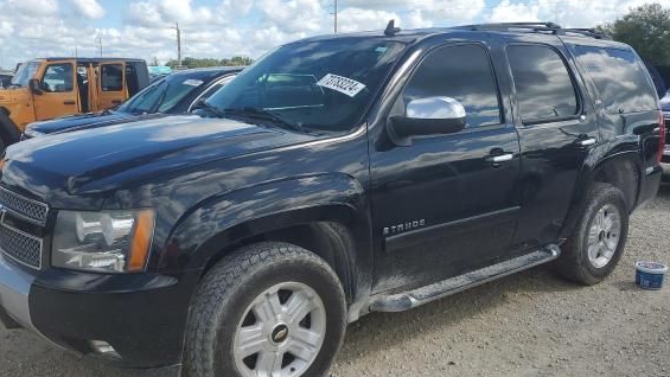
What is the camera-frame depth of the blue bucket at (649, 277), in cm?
474.6
